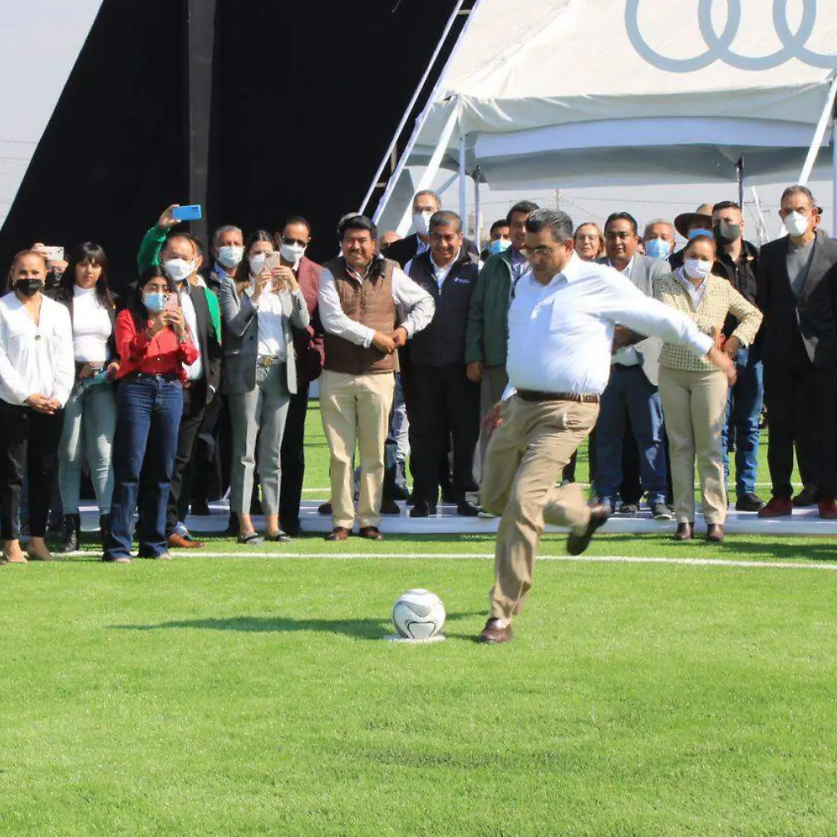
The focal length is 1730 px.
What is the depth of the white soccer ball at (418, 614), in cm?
781.2
